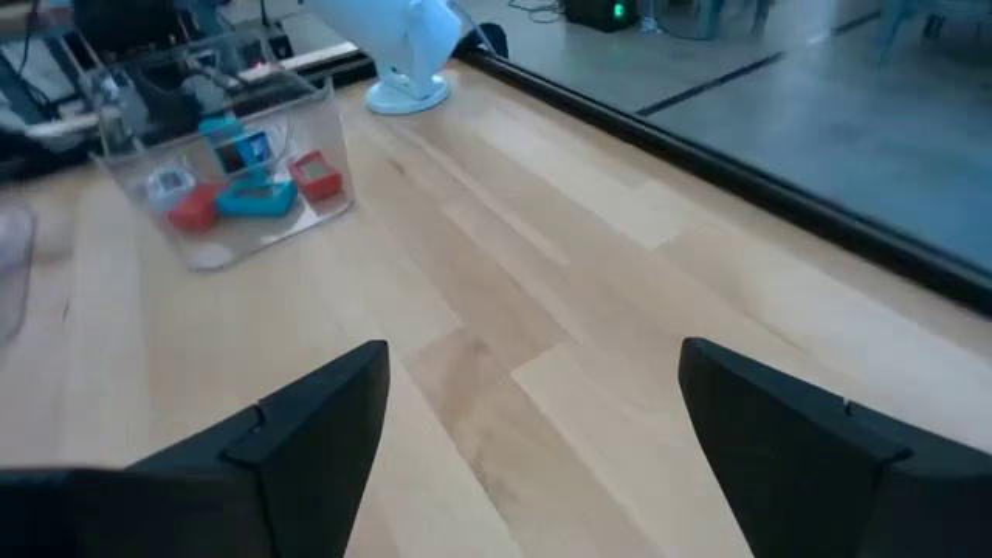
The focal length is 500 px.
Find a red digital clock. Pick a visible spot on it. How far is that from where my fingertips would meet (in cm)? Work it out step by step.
Where the fingertips would meet: pixel (542, 362), depth ≈ 10.9 cm
Red digital clock: pixel (318, 179), depth ≈ 43.5 cm
Forward = object depth - fingertip depth = 43.5 - 10.9 = 32.6 cm
Right of the fingertips ≈ -16.2 cm
Down from the fingertips ≈ -10.3 cm
Distance = √(forward² + right² + down²) = √(32.6² + (-16.2)² + (-10.3)²) = 37.8 cm
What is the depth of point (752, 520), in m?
0.083
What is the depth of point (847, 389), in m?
0.260
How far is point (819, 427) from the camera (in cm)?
6.7
